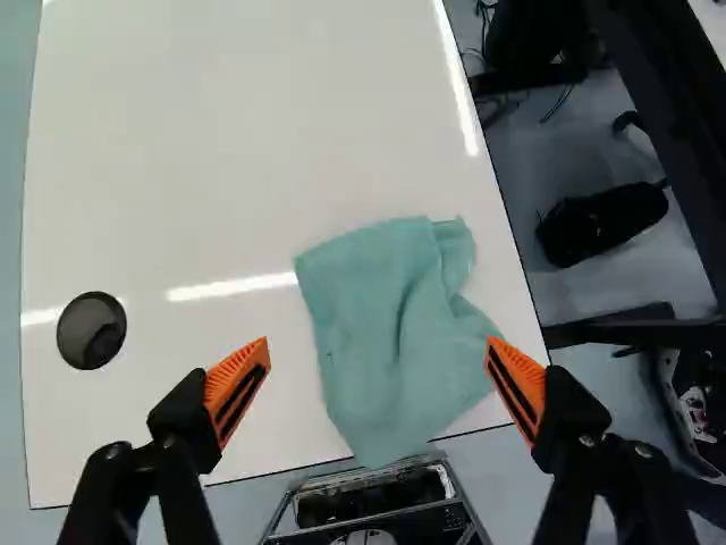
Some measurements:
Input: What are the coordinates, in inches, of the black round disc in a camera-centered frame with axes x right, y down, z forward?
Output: (-12.9, 1.9, 12.2)
